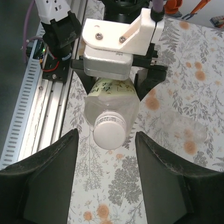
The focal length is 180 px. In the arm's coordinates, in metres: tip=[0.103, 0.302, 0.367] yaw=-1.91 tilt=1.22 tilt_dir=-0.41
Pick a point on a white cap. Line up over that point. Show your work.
White cap: at (109, 134)
Going straight down, the gripper lands at: (104, 137)
Offset right in the picture ≈ 0.004 m
Offset up in the picture ≈ 0.003 m
Picture right, in the arm's axes = (cos(yaw), sin(yaw)) = (cos(-1.91), sin(-1.91)) = (-0.333, -0.943)
Picture up, in the arm's axes = (-sin(yaw), cos(yaw)) = (0.943, -0.333)
Move = offset right * picture right + offset up * picture up = 0.004 * (-0.333, -0.943) + 0.003 * (0.943, -0.333) = (0.001, -0.005) m
New position = tip + move = (0.103, 0.302) + (0.001, -0.005) = (0.104, 0.297) m
Distance to move = sqrt(0.001^2 + (-0.005)^2) = 0.005 m
Already lined up (within 0.02 m)? 0.005 < 0.02, so yes
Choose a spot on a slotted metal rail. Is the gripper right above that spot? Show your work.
Slotted metal rail: at (38, 112)
Going straight down, the gripper lands at: (104, 137)
Offset right in the picture ≈ -0.125 m
Offset up in the picture ≈ 0.133 m
Picture right, in the arm's axes = (cos(yaw), sin(yaw)) = (cos(-1.91), sin(-1.91)) = (-0.333, -0.943)
Picture up, in the arm's axes = (-sin(yaw), cos(yaw)) = (0.943, -0.333)
Move = offset right * picture right + offset up * picture up = -0.125 * (-0.333, -0.943) + 0.133 * (0.943, -0.333) = (0.167, 0.074) m
New position = tip + move = (0.103, 0.302) + (0.167, 0.074) = (0.270, 0.376) m
Distance to move = sqrt(0.167^2 + 0.074^2) = 0.183 m
Lined up (within 0.02 m)? 0.183 >= 0.02, so no
